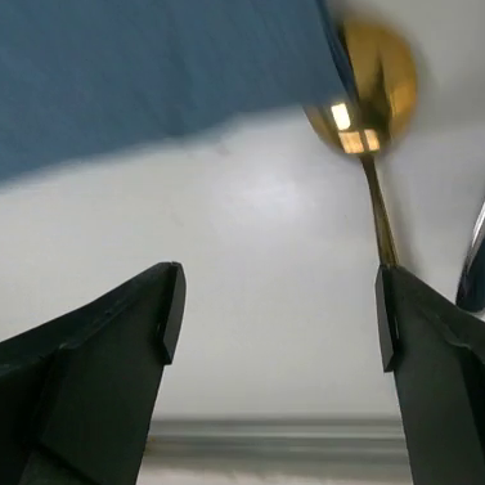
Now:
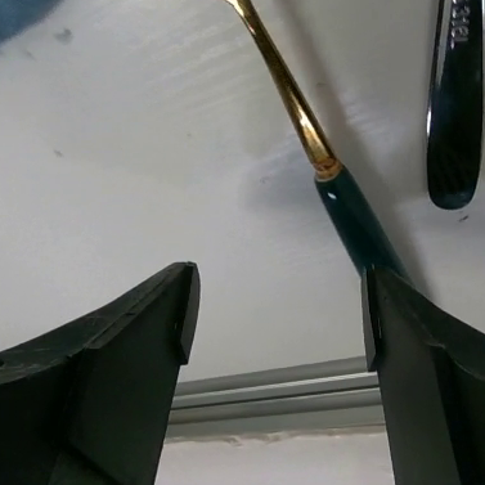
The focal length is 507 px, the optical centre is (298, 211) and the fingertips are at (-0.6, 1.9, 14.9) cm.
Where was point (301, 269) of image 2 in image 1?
[337, 332]
